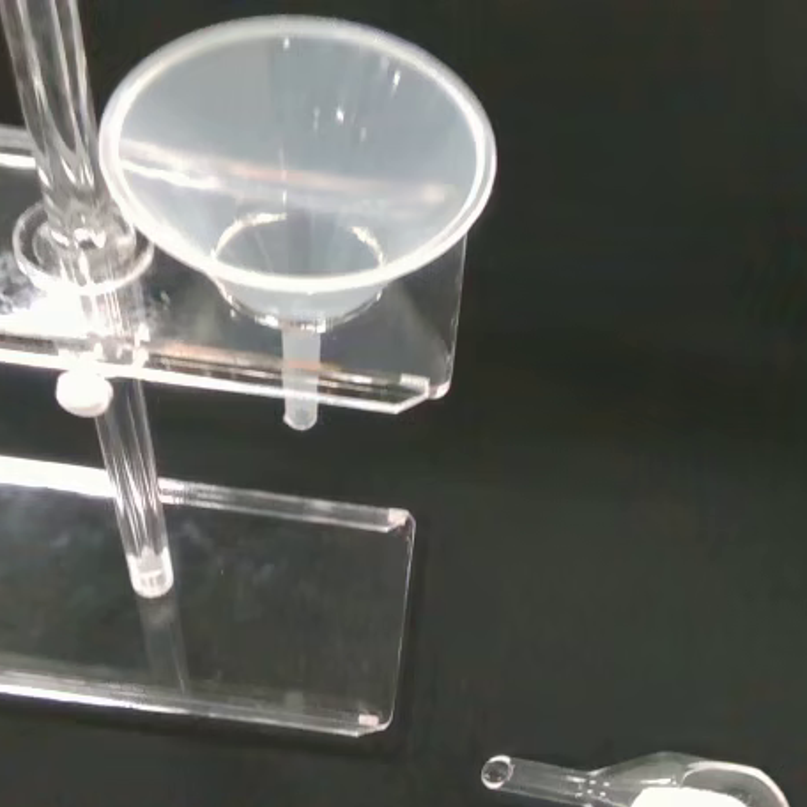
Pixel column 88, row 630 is 0 mm above the table.
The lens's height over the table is 381 mm.
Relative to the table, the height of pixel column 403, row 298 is 186 mm.
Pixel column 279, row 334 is 185 mm above the table.
